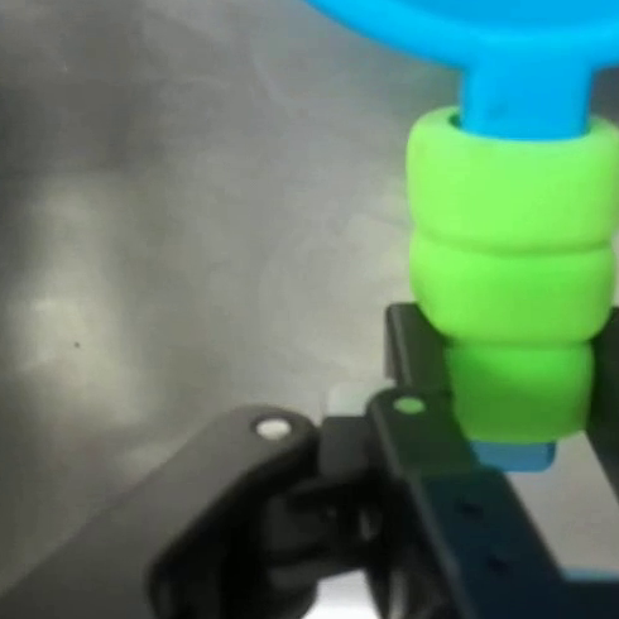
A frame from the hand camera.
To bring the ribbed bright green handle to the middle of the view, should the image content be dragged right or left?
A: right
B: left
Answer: B
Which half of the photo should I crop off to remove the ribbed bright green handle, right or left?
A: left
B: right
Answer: B
